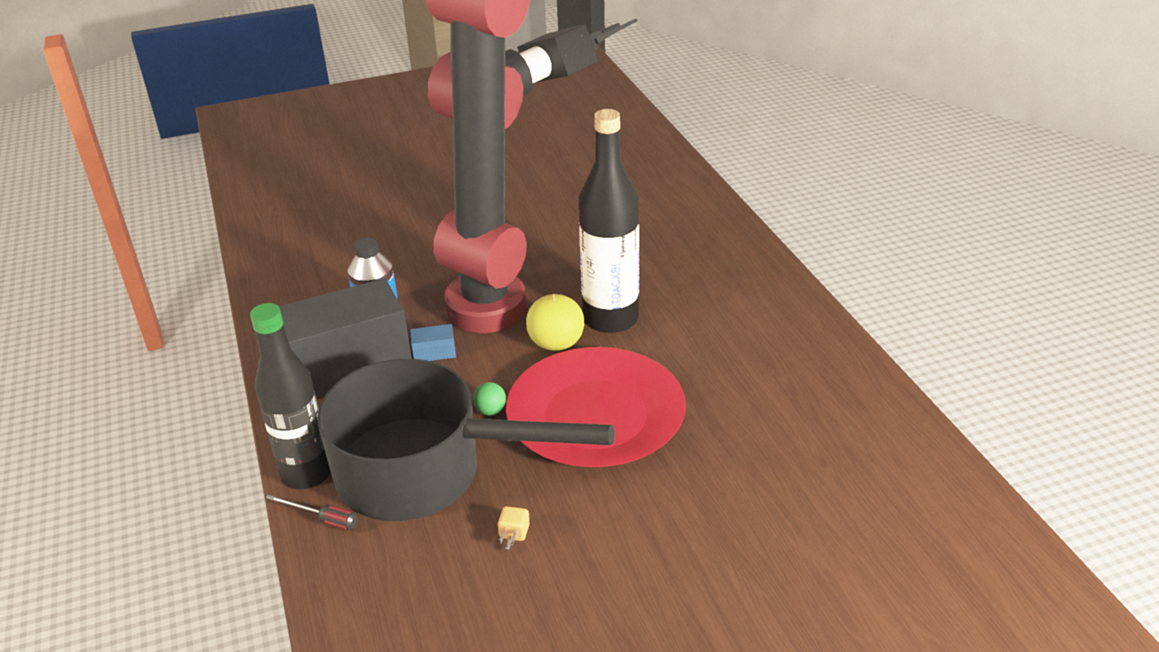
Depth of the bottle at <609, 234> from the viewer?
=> 1.37 m, roughly.
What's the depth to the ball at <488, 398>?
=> 1.32 m.
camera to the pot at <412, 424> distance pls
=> Depth: 1.33 m.
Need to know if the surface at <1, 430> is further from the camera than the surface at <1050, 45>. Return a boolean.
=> false
